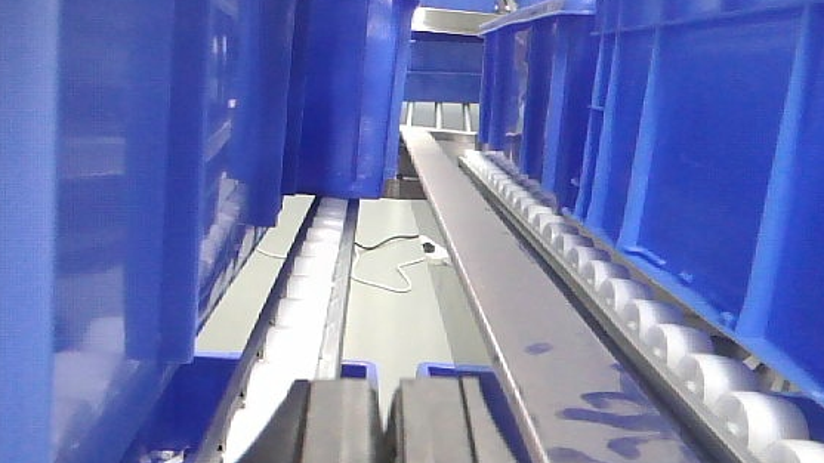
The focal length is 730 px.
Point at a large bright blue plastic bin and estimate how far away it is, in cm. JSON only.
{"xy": [540, 61], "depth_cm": 65.8}
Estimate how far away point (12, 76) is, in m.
0.134
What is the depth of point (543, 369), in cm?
31.7
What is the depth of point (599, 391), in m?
0.293
